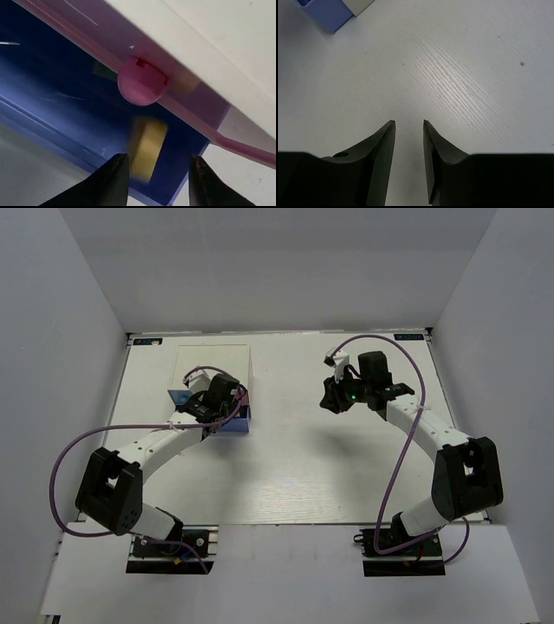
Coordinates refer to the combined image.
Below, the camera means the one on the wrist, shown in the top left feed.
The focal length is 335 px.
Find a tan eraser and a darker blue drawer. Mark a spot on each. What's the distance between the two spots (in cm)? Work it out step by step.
Tan eraser: at (149, 146), depth ≈ 15.2 cm
Darker blue drawer: at (14, 88), depth ≈ 21.6 cm
Gap across the image ≈ 9.7 cm
Depth gap = 21.6 − 15.2 = 6.4 cm
Total distance = √(gap across the image² + depth gap²) = √(9.7² + 6.4²) = 11.6 cm
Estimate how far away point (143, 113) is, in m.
0.256
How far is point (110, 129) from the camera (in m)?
0.249
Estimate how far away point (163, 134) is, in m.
0.159
